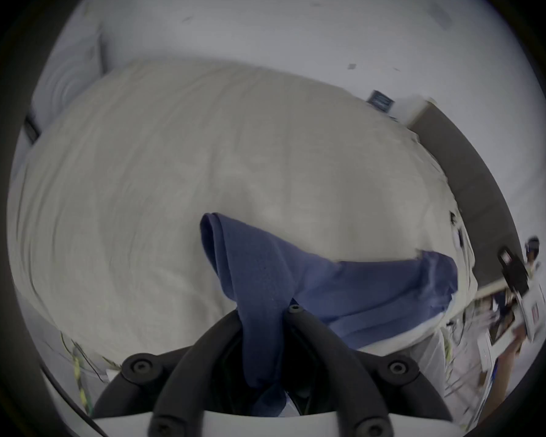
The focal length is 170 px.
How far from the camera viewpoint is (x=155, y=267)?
19.2 cm

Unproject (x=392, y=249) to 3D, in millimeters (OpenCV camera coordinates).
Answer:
(264, 67, 322)

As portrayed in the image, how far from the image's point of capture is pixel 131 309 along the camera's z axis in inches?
6.21

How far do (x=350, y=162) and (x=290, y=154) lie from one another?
0.176 m

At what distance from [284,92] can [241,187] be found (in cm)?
48.5

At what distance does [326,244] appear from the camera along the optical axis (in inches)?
11.11

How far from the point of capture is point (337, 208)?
0.323 metres

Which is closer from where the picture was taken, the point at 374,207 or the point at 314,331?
the point at 314,331

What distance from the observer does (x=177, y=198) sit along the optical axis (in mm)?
243

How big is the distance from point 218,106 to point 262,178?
0.262 m

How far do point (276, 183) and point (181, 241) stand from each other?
0.604 feet

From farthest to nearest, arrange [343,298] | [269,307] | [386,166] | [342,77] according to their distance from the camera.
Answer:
[342,77]
[386,166]
[343,298]
[269,307]

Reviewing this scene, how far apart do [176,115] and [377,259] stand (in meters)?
0.548

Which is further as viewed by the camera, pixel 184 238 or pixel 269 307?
pixel 184 238

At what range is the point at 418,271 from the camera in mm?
281

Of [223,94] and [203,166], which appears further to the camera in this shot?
[223,94]

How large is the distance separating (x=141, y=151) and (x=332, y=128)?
51.3cm

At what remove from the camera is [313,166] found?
1.167 feet

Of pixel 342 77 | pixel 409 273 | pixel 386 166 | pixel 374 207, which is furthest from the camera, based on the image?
pixel 342 77

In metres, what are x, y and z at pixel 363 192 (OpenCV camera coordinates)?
(0.212, -0.061, 0.370)

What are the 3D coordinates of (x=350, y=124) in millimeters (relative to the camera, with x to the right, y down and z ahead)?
(285, -347, 536)

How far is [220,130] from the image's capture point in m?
0.332

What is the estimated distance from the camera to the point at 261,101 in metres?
0.440
